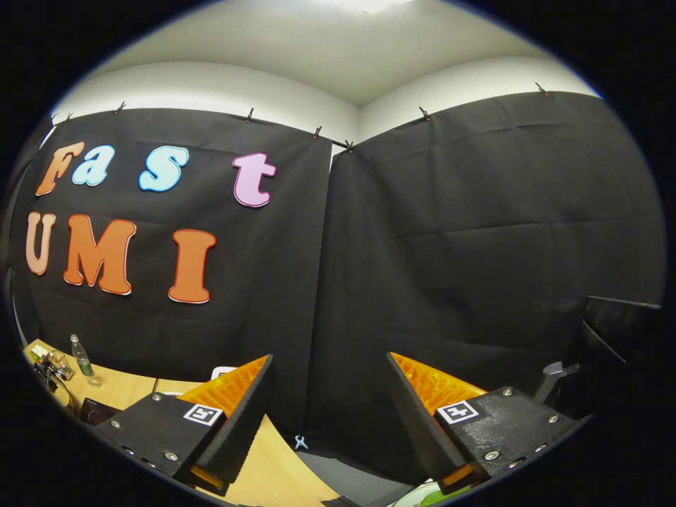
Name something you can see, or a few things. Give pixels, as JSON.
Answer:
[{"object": "white ceiling", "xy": [327, 42]}]

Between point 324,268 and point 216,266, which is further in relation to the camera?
point 324,268

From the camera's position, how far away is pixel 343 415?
674mm

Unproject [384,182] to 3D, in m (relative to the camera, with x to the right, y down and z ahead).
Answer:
(0.173, -0.297, 0.773)

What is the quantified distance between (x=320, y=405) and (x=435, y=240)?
0.90 m

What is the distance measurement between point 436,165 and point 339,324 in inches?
28.38

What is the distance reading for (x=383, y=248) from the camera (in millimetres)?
741

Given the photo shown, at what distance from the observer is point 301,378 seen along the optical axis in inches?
30.36

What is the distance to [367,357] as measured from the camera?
2.240 ft

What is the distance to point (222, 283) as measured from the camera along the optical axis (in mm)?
658

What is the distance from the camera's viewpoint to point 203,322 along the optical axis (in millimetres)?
615

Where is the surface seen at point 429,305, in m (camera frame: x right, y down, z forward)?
(0.265, 0.169, 0.590)

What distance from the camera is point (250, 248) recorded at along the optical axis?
72.0cm

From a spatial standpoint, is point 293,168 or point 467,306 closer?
point 467,306

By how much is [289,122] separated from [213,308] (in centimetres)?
173.2

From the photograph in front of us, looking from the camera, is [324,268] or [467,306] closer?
[467,306]

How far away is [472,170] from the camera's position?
0.53 m

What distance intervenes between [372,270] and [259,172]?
571mm
